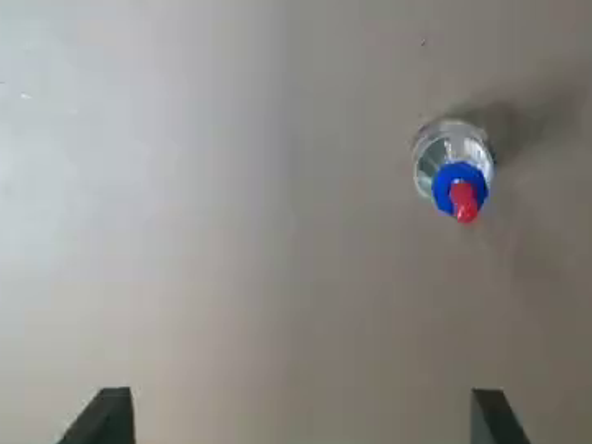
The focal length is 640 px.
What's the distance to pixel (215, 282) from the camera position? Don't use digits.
fifty-seven centimetres
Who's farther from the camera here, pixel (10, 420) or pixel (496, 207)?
pixel (10, 420)
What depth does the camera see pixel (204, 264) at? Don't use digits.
fifty-six centimetres
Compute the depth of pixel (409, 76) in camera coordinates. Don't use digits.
forty-eight centimetres
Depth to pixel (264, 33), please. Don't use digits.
forty-eight centimetres
